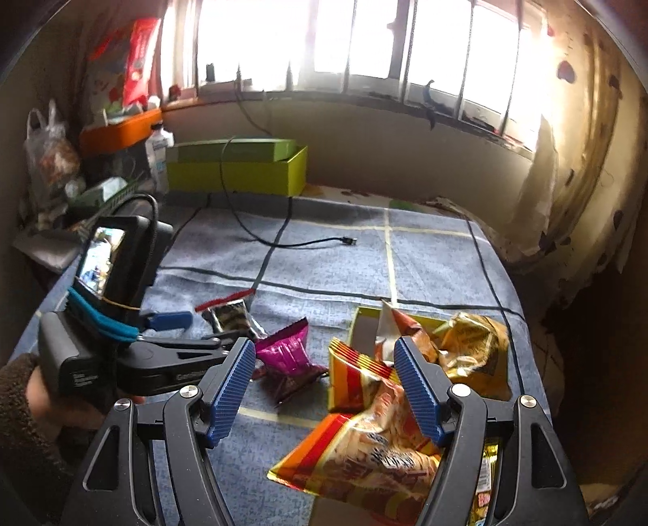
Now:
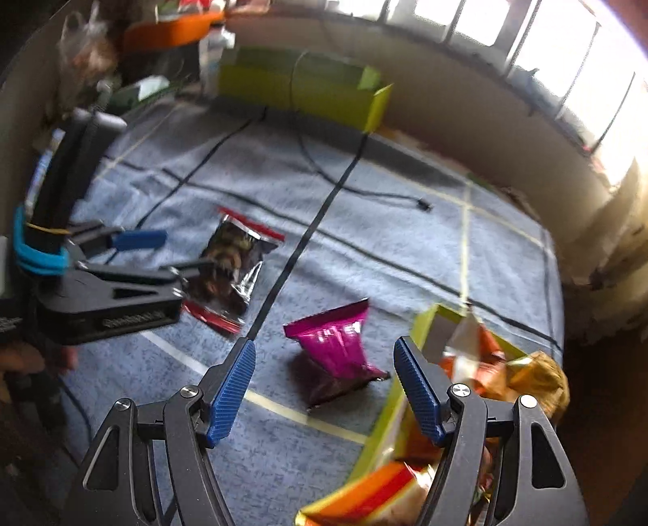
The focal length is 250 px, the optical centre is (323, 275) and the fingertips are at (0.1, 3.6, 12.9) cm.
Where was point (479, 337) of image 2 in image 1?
[395, 319]
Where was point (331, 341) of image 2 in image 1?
[280, 351]
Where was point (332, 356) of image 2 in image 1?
[283, 360]
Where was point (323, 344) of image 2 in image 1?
[275, 354]
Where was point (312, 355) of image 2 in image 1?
[269, 363]
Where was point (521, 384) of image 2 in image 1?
[450, 345]
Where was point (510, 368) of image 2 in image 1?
[436, 335]
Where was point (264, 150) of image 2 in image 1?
[212, 231]
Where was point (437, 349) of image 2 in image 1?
[370, 341]
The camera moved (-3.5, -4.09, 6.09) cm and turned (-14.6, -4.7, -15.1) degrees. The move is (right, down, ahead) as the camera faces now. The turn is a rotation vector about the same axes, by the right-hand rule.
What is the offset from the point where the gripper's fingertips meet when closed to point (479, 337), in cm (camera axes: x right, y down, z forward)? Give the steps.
In image 1: (395, 319)
Lens distortion: too large to triangulate
Depth ≈ 14.7 cm
Right of the camera ≈ 11.0 cm
Down from the camera ≈ 4.3 cm
From the fingertips = (right, down, depth) − fingertips = (11.0, 4.3, 14.7) − (0.1, 3.6, 12.9) = (10.9, 0.7, 1.8) cm
Is that point where the fingertips would close? no
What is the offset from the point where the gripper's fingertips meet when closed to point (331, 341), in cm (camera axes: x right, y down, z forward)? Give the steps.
In image 1: (280, 351)
Lens distortion: small
With the camera's turn undone = (280, 351) rotated by (14.6, 4.7, 15.1) degrees = (293, 275)
Shift in y = 275 − 341 = -66 px
Pixels from centre = 275 − 275 = 0 px
Depth = (focal length × move down − pixels from centre × move ahead) / shift = (250 × (-4.09) − 0 × 6.09) / (-66) = (-1022.5 − 0) / (-66) = -1022.5 / (-66) = 15.5 cm
Right of the camera = (x − centre x) × depth / focal length = (331 − 323) × 15.5 / 250 = 0.5 cm
Down from the camera = (y − centre y) × depth / focal length = (341 − 275) × 15.5 / 250 = 4.1 cm
From the fingertips = (right, down, depth) − fingertips = (0.5, 4.1, 15.5) − (0.1, 3.6, 12.9) = (0.4, 0.5, 2.6) cm
Is that point where the fingertips would close? no
